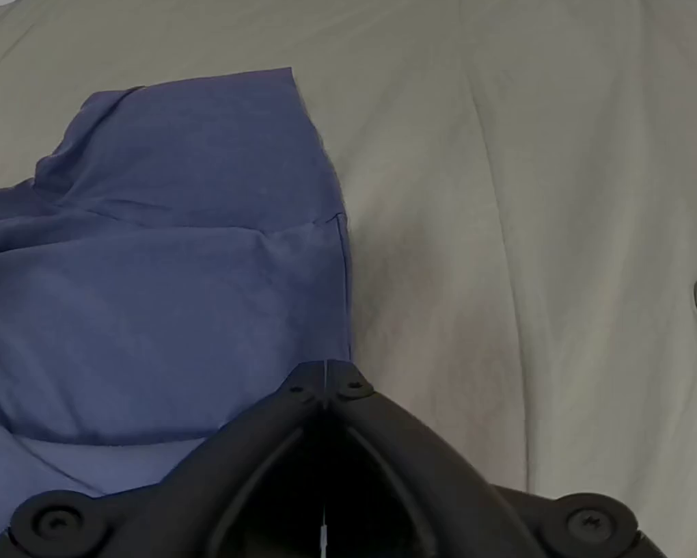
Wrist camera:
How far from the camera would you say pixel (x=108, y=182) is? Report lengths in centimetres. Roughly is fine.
Looks like 23 cm.

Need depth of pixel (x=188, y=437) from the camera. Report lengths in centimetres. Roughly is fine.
It's roughly 17 cm from the lens.

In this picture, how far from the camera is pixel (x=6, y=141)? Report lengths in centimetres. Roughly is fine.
It's roughly 27 cm from the lens.

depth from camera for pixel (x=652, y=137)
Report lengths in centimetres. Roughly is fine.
It's about 23 cm away.

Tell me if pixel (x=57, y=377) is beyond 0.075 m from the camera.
Yes

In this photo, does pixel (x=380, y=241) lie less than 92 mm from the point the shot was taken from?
No

